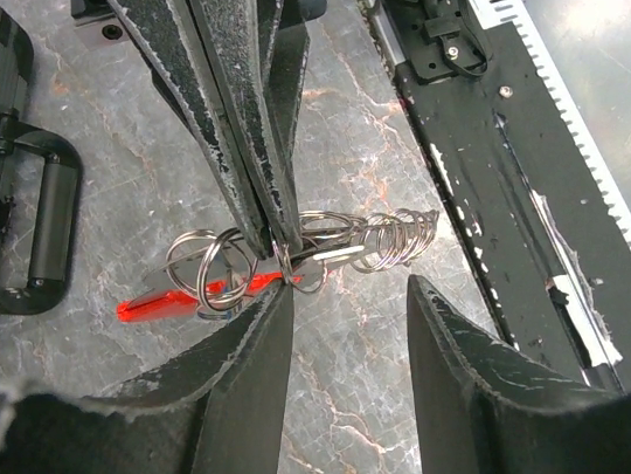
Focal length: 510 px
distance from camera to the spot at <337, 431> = 357 mm
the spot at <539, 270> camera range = 373 mm
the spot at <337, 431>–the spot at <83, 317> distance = 204 mm
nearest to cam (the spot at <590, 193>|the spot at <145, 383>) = the spot at <145, 383>
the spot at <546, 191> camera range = 385 mm
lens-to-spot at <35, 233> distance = 383 mm
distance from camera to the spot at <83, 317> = 389 mm
